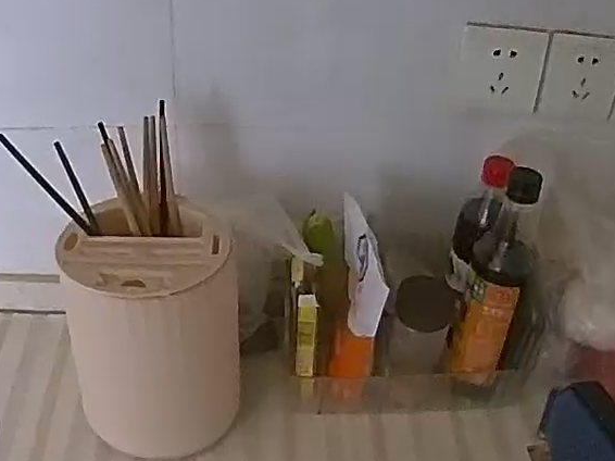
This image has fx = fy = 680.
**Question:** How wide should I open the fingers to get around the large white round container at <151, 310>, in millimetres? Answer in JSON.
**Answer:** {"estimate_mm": 127}

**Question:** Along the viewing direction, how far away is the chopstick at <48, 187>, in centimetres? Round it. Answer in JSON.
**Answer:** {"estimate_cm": 61}

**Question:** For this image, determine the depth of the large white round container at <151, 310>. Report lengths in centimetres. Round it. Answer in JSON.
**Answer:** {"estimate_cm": 45}

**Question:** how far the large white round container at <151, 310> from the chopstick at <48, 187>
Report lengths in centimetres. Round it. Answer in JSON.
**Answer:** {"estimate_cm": 22}

